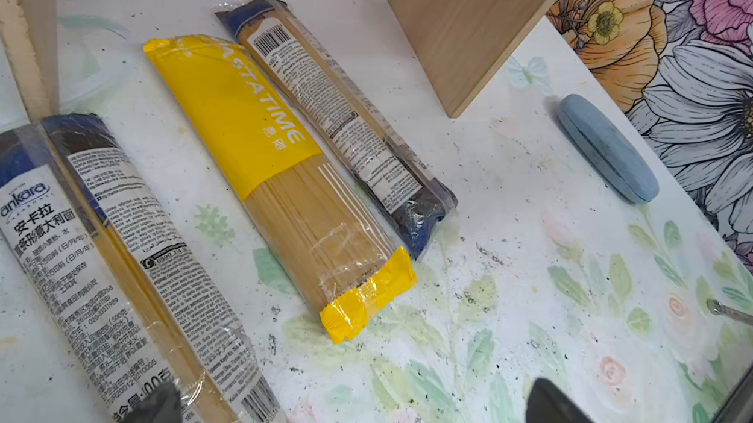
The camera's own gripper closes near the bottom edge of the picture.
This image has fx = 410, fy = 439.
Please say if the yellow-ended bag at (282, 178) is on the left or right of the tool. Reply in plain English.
For the yellow-ended bag at (282, 178), it's left.
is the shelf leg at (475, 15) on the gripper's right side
yes
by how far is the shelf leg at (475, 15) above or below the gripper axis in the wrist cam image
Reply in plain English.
I'd say 0.038 metres up.
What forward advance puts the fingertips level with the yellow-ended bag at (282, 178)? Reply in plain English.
0.218 metres more.
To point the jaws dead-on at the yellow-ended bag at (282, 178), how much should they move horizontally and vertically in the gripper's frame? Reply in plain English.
It's 0.054 metres left and 0.054 metres down in the gripper's frame.
